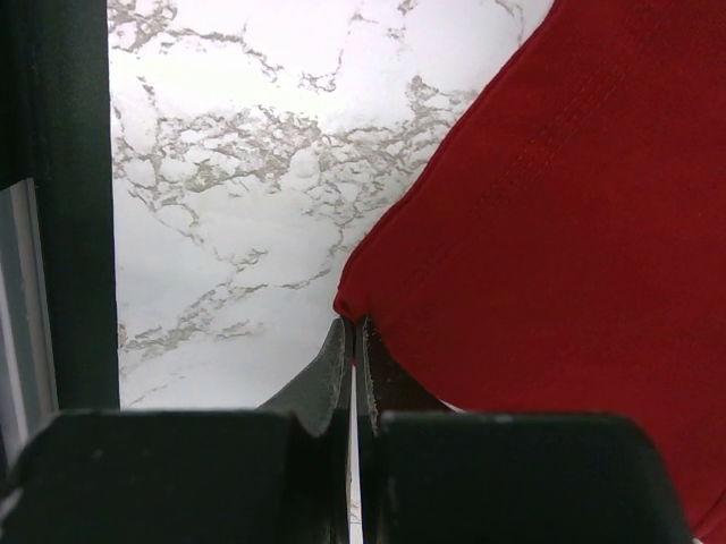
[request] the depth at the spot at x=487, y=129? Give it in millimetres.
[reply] 120 millimetres
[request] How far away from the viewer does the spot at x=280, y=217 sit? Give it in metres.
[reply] 0.135 metres
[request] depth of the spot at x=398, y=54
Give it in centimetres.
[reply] 11.3 centimetres
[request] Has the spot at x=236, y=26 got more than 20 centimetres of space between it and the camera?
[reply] no
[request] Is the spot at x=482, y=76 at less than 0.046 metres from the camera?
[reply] no
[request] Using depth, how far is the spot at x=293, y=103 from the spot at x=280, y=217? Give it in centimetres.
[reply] 3.3 centimetres
